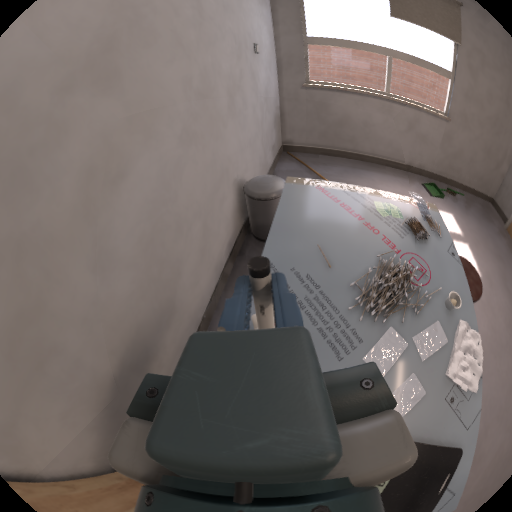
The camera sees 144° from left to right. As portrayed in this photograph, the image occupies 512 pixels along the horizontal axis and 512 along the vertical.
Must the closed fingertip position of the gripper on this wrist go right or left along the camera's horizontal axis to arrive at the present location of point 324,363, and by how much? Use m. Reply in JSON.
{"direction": "right", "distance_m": 0.120}

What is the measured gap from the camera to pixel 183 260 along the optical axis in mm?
732

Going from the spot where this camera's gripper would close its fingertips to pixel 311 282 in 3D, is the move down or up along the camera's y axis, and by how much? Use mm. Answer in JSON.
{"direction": "down", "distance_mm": 36}

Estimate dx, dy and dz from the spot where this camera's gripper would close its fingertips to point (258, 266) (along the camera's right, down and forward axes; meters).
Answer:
(-0.003, -0.015, -0.019)

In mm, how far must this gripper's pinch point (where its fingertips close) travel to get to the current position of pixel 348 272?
341

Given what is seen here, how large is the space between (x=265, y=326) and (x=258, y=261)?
72 millimetres

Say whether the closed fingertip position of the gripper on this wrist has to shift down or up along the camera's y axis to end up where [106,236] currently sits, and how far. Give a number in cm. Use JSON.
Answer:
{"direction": "up", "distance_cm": 6.8}

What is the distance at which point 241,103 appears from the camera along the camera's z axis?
0.931 metres

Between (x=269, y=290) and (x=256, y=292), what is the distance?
0.41 inches

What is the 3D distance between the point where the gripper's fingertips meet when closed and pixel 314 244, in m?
0.364

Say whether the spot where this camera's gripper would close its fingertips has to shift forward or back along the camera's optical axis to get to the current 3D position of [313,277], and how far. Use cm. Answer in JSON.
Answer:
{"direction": "forward", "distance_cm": 27.2}

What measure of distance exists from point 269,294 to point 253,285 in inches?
0.65

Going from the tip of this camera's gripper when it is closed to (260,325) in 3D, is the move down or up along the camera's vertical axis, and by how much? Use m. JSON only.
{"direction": "down", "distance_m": 0.044}

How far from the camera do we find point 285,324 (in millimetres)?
97

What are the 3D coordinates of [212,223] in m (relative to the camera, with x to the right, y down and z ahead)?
(-0.200, -0.150, 0.914)

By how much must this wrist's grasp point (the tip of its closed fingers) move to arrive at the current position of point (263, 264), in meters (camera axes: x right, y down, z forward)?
(0.001, -0.016, -0.018)

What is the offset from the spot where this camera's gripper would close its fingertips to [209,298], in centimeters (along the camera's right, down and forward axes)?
(-24.1, 19.3, 83.2)

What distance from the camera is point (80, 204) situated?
0.985 ft

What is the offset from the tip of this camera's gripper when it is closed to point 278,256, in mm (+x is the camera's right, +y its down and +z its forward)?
(50, -21, 318)

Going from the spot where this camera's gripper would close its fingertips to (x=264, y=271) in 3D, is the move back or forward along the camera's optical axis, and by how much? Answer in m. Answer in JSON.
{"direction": "back", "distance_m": 0.021}
